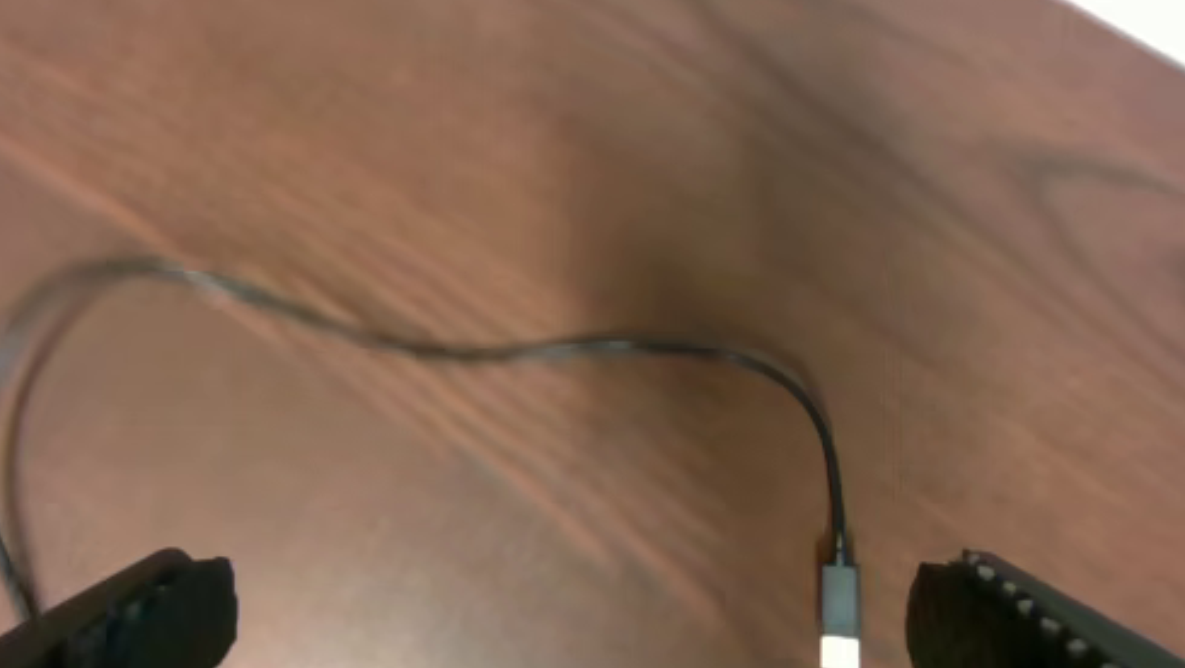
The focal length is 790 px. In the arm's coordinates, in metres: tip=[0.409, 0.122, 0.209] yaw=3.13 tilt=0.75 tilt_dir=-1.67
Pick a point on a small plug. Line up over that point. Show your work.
Small plug: pixel (842, 577)
Where the gripper would land: (526, 566)
Gap right in the picture ≈ 0.124 m
Gap up in the picture ≈ -0.004 m
Picture right, in the arm's axes = (cos(yaw), sin(yaw)) = (cos(3.13), sin(3.13)) = (-1.000, 0.012)
Picture up, in the arm's axes = (-sin(yaw), cos(yaw)) = (-0.012, -1.000)
Move = gap right × picture right + gap up × picture up = 0.124 × (-1.000, 0.012) + (-0.004) × (-0.012, -1.000) = (-0.124, 0.005) m
New position = tip + move = (0.409, 0.122) + (-0.124, 0.005) = (0.285, 0.127) m
Length of the move = √((-0.124)² + 0.005²) = 0.124 m
Already lined up (within 0.02 m)? 0.124 ≥ 0.02, so no
